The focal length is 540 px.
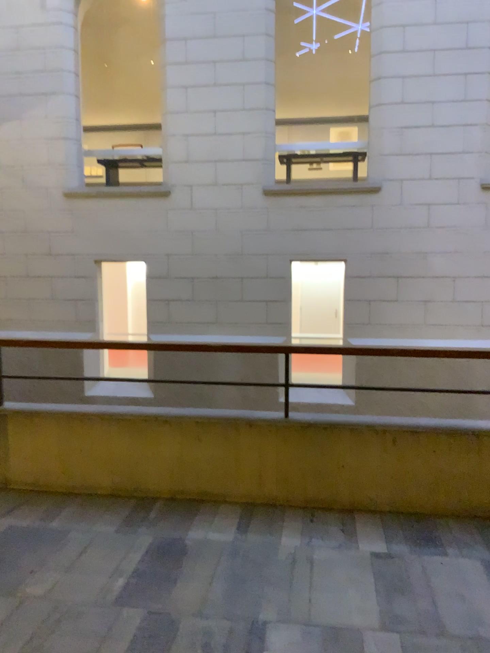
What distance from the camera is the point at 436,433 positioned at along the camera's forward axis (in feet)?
10.0

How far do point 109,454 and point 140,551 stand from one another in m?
0.82

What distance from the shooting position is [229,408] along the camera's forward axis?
323cm

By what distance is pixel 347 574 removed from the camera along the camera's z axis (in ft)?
8.05

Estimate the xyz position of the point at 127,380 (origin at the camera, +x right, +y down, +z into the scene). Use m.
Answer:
(-0.73, 0.38, 3.41)

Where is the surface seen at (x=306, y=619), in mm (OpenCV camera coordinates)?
(244, 1179, 2135)

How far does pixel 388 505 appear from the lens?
3109mm

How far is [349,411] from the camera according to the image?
3162 mm

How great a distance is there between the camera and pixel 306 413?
10.4ft

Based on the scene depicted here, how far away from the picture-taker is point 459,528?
2883 millimetres

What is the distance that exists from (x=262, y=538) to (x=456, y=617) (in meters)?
0.97

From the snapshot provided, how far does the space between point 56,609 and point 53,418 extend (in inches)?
54.1

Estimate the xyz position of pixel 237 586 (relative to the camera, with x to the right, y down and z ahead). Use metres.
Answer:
(-0.03, 1.16, 2.35)

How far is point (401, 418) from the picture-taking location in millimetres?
3092

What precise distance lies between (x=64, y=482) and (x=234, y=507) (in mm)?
1099

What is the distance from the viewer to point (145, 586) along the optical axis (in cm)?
235

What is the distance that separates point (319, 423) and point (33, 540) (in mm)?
1630

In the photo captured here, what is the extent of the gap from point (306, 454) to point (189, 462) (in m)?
0.70
